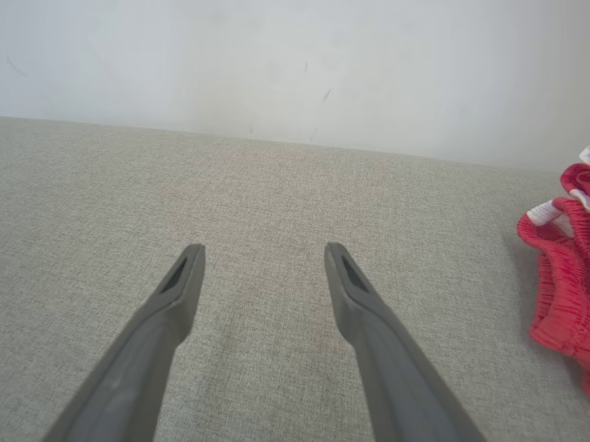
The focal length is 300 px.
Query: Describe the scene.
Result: Two grey gripper fingers reach over a flat, greyish-beige surface with a fine woven look. A plain whitish wall with a few faint marks runs along the back. Part of a crumpled red item with white bits shows at the right edge.
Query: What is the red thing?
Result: It looks like a bunched-up piece of ribbed fabric, possibly a garment, with some white parts.
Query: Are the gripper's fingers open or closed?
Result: Open
Query: Is pixel (56, 361) further away from the camera than pixel (520, 156)?
Result: no
Query: Tell me the distance between the camera and the pale wall at pixel (275, 61).
Result: around 0.402 m
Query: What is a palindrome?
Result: It is a word or phrase that reads the same forwards and backwards, such as "level".
